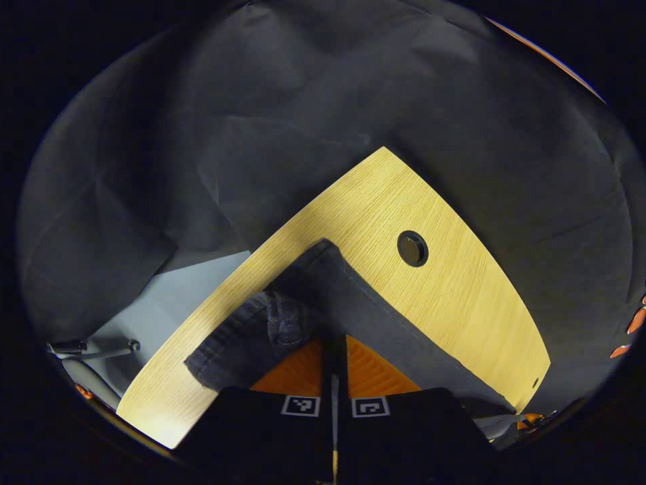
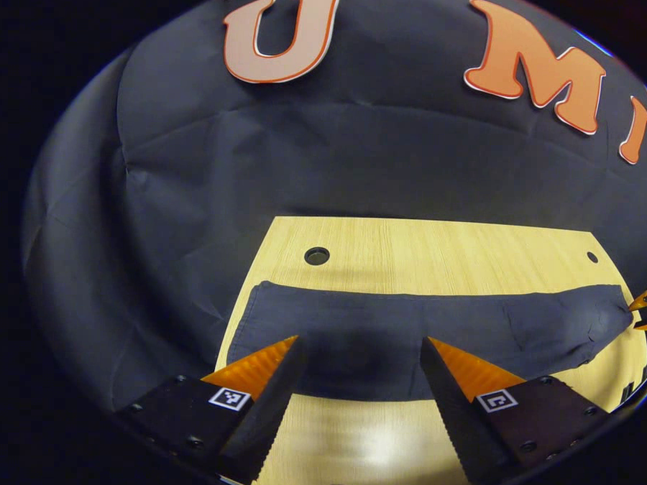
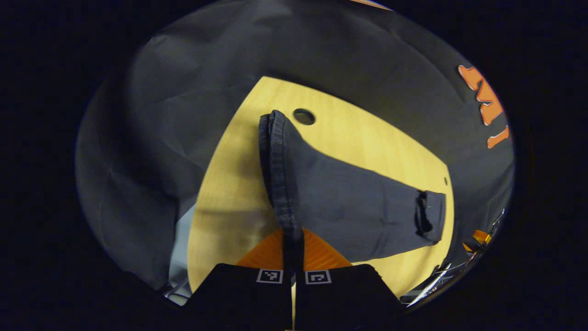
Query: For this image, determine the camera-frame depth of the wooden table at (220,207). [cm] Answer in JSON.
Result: {"answer_cm": 20}
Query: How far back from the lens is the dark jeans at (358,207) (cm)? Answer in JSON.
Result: {"answer_cm": 26}
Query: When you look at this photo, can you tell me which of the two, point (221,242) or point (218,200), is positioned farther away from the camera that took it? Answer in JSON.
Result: {"answer": "point (218,200)"}
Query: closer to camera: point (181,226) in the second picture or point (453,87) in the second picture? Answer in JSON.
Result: {"answer": "point (453,87) in the second picture"}
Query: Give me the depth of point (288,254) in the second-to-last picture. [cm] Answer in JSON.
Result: {"answer_cm": 49}
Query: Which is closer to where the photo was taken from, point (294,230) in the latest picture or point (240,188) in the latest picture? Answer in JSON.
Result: {"answer": "point (294,230) in the latest picture"}
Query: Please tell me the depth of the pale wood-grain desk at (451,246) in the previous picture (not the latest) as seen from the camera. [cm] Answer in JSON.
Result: {"answer_cm": 46}
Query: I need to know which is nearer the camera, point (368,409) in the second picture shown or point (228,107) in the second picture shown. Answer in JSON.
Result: {"answer": "point (368,409) in the second picture shown"}
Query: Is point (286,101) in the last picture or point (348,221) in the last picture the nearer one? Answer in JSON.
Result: {"answer": "point (348,221) in the last picture"}
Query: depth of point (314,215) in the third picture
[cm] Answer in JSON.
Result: {"answer_cm": 23}
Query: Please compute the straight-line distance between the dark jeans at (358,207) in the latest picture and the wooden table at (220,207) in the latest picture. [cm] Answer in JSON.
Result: {"answer_cm": 25}
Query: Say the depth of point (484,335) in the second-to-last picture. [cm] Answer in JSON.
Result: {"answer_cm": 27}
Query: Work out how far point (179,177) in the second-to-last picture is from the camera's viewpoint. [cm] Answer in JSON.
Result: {"answer_cm": 50}
